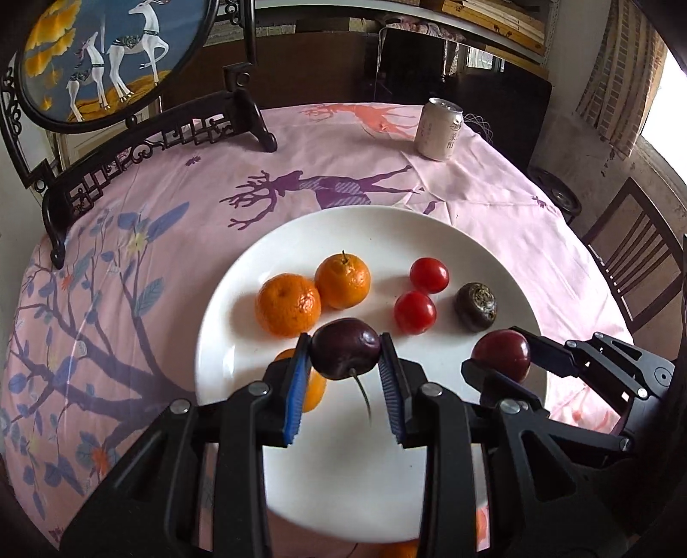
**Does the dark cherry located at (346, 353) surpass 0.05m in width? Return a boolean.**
False

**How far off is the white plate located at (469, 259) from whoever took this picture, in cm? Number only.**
21.9

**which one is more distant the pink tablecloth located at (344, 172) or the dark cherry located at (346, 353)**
pink tablecloth

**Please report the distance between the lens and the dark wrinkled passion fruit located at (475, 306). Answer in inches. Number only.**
7.3

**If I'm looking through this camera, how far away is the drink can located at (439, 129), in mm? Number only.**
325

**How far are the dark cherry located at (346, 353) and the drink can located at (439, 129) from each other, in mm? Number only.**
354

